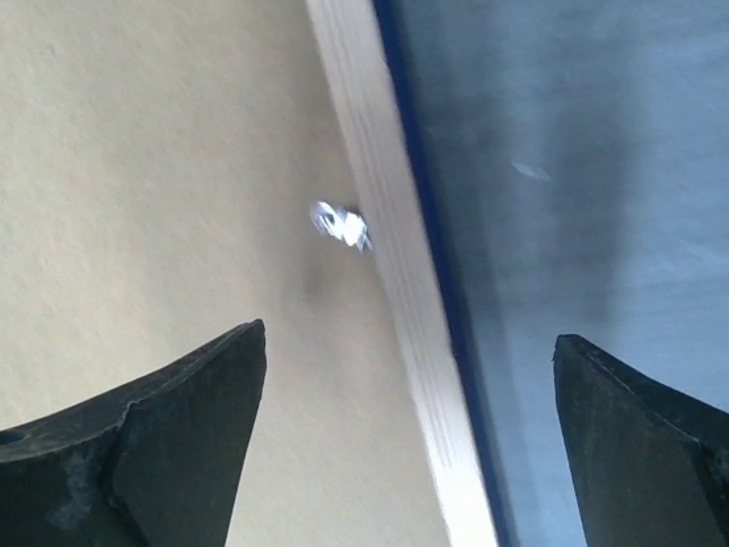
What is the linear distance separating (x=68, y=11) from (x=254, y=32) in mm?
53

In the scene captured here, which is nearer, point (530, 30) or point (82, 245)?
point (530, 30)

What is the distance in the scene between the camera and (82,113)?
17.2cm

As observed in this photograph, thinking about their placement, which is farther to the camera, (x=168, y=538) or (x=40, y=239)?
(x=40, y=239)

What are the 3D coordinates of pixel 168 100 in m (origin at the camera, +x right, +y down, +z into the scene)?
(-0.054, -0.048, 0.163)

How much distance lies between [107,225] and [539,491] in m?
0.161

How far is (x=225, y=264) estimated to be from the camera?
6.99 inches

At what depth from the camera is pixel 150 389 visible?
10.3 centimetres

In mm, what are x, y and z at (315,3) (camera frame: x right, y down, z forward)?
(-12, -68, 144)

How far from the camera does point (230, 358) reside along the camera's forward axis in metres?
0.127

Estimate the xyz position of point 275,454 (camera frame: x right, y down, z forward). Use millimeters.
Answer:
(-30, 62, 197)

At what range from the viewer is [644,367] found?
0.511 ft

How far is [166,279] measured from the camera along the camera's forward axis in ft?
0.605

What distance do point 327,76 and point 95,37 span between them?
0.217 feet

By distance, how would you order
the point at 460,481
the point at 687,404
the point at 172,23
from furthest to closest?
the point at 460,481
the point at 172,23
the point at 687,404

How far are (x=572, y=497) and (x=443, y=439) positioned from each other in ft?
0.153

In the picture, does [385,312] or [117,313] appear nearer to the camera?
[385,312]

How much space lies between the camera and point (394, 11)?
142 mm

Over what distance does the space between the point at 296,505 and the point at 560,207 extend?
138 millimetres

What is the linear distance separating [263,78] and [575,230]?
0.306 feet

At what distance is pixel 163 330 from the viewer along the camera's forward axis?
0.191 m

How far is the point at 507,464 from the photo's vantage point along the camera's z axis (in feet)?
0.591

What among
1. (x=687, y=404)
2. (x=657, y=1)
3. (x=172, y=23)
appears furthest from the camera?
(x=172, y=23)
